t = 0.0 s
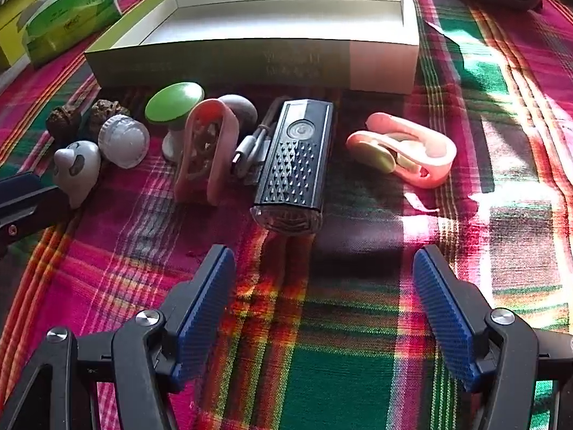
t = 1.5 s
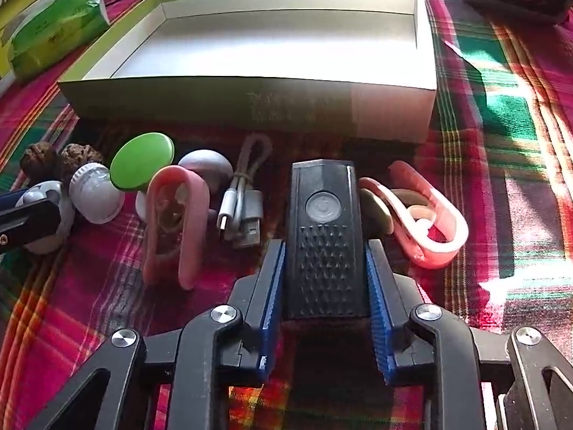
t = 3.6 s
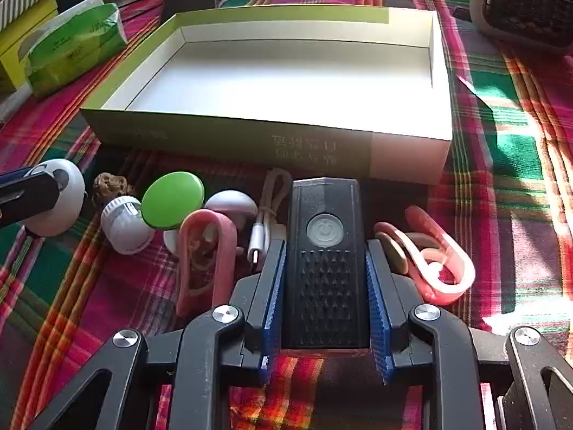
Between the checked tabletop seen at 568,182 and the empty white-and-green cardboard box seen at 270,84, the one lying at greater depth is the empty white-and-green cardboard box.
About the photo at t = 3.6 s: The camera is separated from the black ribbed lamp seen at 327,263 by 10.4 cm.
